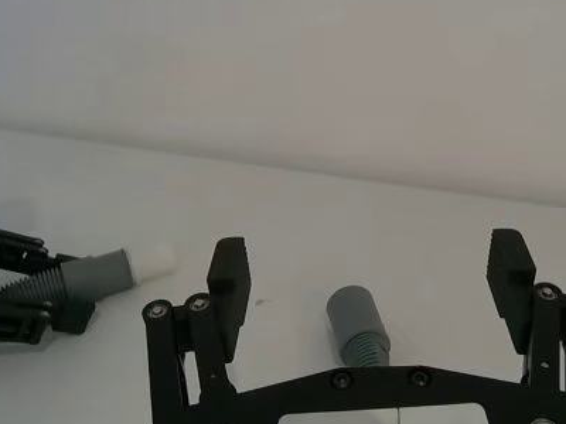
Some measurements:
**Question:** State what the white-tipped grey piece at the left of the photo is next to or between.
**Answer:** It is between the black jaws of another gripper at the left edge.

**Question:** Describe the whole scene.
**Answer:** A black gripper with open jaws reaches over a plain white surface that meets a pale wall. A grey cylindrical piece with a ribbed section lies between the jaws in view. At the left, a second black gripper holds a similar grey ribbed piece with a white tip.

**Question:** Determine whether the point at (91, 409) is positioned at a distance of less than 21 in from the camera. Write 1 for yes and 0 for no.
**Answer:** 1

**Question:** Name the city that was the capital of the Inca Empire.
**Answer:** Cusco was the capital of the Inca Empire.

**Question:** Taking 17 in as the threshold, is the point at pixel (358, 320) beyond it from the camera? Write 1 for yes and 0 for no.
**Answer:** 0

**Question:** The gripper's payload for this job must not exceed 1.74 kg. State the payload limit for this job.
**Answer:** 1.74 kg

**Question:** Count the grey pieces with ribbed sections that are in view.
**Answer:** There are two grey pieces with ribbed sections.

**Question:** If I drew a straight line from the point at (139, 140) to the point at pixel (358, 320), how long would it be? Give it in inches.
**Answer:** roughly 11.8 in

